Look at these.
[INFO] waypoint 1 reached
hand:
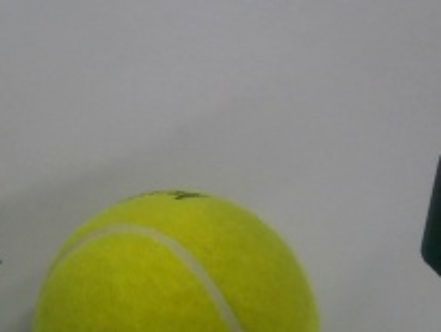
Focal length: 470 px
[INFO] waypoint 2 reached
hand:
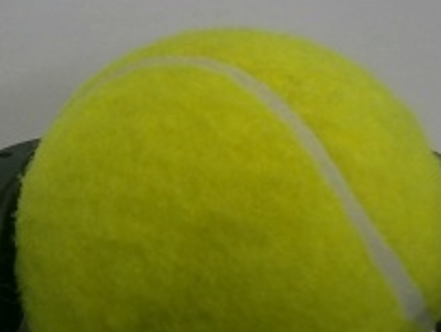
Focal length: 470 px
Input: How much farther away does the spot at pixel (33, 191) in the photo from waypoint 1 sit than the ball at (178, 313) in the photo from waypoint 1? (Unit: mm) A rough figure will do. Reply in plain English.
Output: 65 mm behind.
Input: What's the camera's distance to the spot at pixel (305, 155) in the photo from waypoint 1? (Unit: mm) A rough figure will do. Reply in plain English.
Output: Roughly 197 mm.
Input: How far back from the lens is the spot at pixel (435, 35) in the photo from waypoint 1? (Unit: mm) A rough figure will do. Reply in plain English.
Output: 257 mm.
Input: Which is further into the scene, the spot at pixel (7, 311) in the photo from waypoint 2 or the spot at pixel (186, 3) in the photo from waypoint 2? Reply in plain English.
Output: The spot at pixel (186, 3) in the photo from waypoint 2, it's more distant.
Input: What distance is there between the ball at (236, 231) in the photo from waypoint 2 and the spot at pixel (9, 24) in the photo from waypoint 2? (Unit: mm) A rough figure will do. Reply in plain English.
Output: Around 103 mm, point to point.
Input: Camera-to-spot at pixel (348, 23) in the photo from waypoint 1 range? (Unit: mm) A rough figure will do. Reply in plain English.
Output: Approximately 241 mm.
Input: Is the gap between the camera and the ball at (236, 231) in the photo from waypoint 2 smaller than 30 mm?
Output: No
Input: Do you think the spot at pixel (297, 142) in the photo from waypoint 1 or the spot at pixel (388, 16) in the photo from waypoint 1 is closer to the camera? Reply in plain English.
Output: It looks like the spot at pixel (297, 142) in the photo from waypoint 1 is nearer.
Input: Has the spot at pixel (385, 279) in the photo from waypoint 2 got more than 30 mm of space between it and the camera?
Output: Yes
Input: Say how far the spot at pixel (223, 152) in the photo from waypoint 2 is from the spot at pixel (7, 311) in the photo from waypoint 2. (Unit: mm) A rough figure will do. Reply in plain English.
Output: Approximately 45 mm.
